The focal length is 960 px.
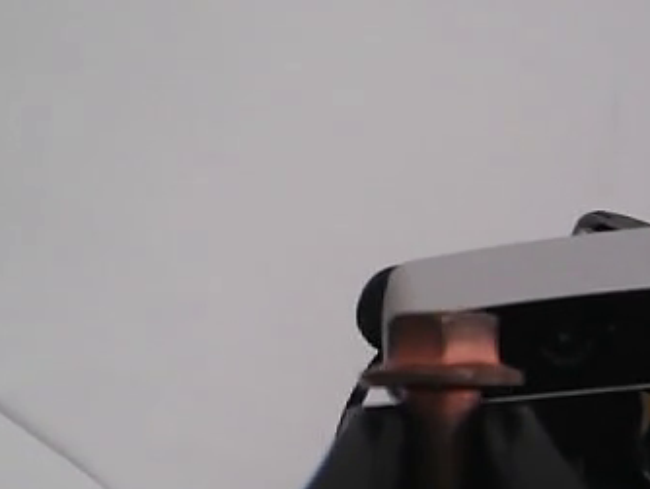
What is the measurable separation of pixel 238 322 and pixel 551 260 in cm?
61.1

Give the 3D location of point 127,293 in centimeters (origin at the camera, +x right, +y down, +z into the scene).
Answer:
(-15.2, 3.8, 77.1)

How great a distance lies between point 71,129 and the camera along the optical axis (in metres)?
0.756

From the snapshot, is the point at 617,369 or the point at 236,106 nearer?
the point at 617,369

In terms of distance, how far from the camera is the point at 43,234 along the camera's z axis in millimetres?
774

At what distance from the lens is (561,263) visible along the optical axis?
160 millimetres

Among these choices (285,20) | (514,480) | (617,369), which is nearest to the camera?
(514,480)

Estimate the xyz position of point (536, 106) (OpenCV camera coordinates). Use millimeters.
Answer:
(155, -102, 694)

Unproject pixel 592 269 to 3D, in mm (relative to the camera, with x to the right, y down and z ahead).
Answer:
(45, 4, 157)

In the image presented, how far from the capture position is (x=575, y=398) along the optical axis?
182 mm

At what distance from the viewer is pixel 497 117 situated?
2.296 ft

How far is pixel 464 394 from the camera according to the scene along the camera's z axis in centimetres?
10.8

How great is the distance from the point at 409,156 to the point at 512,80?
0.095 meters

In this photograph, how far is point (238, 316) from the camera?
0.760m

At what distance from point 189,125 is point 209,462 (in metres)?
0.268

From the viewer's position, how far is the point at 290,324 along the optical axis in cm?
75.4

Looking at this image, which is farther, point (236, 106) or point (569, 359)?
point (236, 106)

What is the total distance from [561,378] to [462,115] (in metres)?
0.552

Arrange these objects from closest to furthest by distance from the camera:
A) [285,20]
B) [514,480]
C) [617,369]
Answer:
[514,480], [617,369], [285,20]

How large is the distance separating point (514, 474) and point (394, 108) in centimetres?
63.0

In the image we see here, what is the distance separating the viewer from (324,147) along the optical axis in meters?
0.726

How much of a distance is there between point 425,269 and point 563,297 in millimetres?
26
